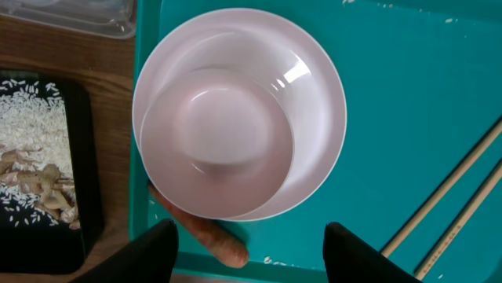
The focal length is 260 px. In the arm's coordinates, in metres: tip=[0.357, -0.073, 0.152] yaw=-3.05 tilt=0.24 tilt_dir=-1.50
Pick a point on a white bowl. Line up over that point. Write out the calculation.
White bowl: at (243, 40)
Going straight down, the gripper lands at: (250, 143)
Offset right in the picture ~ -0.007 m
Offset up in the picture ~ 0.092 m
Picture right, in the arm's axes = (cos(yaw), sin(yaw)) = (cos(-3.05), sin(-3.05)) = (-0.996, -0.091)
Picture up, in the arm's axes = (-sin(yaw), cos(yaw)) = (0.091, -0.996)
Move = offset right * picture right + offset up * picture up = -0.007 * (-0.996, -0.091) + 0.092 * (0.091, -0.996) = (0.015, -0.091) m
Target = tip + move = (0.357, -0.073) + (0.015, -0.091) = (0.372, -0.164) m
Length of the move = sqrt(0.015**2 + (-0.091)**2) = 0.092 m
Lined up already (within 0.02 m)? 0.092 >= 0.02, so no
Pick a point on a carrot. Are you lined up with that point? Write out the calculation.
Carrot: at (218, 240)
Going straight down, the gripper lands at: (250, 143)
Offset right in the picture ~ -0.031 m
Offset up in the picture ~ -0.094 m
Picture right, in the arm's axes = (cos(yaw), sin(yaw)) = (cos(-3.05), sin(-3.05)) = (-0.996, -0.091)
Picture up, in the arm's axes = (-sin(yaw), cos(yaw)) = (0.091, -0.996)
Move = offset right * picture right + offset up * picture up = -0.031 * (-0.996, -0.091) + (-0.094) * (0.091, -0.996) = (0.022, 0.096) m
Target = tip + move = (0.357, -0.073) + (0.022, 0.096) = (0.379, 0.023) m
Length of the move = sqrt(0.022**2 + 0.096**2) = 0.098 m
Lined up (within 0.02 m)? 0.098 >= 0.02, so no
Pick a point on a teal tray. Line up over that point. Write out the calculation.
Teal tray: at (413, 49)
Going straight down, the gripper lands at: (250, 143)
Offset right in the picture ~ 0.146 m
Offset up in the picture ~ 0.087 m
Picture right, in the arm's axes = (cos(yaw), sin(yaw)) = (cos(-3.05), sin(-3.05)) = (-0.996, -0.091)
Picture up, in the arm's axes = (-sin(yaw), cos(yaw)) = (0.091, -0.996)
Move = offset right * picture right + offset up * picture up = 0.146 * (-0.996, -0.091) + 0.087 * (0.091, -0.996) = (-0.137, -0.100) m
Target = tip + move = (0.357, -0.073) + (-0.137, -0.100) = (0.220, -0.173) m
Length of the move = sqrt((-0.137)**2 + (-0.100)**2) = 0.170 m
Lined up already (within 0.02 m)? 0.170 >= 0.02, so no
